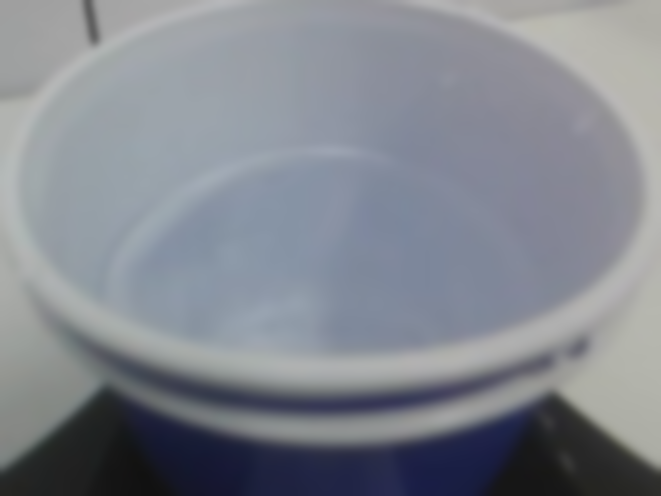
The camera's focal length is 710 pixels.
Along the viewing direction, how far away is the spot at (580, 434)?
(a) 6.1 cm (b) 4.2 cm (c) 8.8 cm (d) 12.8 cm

(c) 8.8 cm

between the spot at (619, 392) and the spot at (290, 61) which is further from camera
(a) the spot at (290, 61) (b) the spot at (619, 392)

(b) the spot at (619, 392)

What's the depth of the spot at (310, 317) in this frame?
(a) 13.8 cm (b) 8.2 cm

(a) 13.8 cm

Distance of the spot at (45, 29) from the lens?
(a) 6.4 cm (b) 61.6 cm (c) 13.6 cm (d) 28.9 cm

(d) 28.9 cm

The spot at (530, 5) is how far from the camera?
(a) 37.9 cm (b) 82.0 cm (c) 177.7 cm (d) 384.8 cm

(a) 37.9 cm

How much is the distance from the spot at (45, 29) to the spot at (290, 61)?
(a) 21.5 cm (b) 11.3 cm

(a) 21.5 cm

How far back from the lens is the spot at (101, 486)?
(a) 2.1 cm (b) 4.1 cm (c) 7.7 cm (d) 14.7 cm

(c) 7.7 cm

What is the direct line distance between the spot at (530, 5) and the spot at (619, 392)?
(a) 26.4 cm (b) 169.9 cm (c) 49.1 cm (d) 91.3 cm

(a) 26.4 cm

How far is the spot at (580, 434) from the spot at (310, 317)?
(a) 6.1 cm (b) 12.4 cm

(a) 6.1 cm

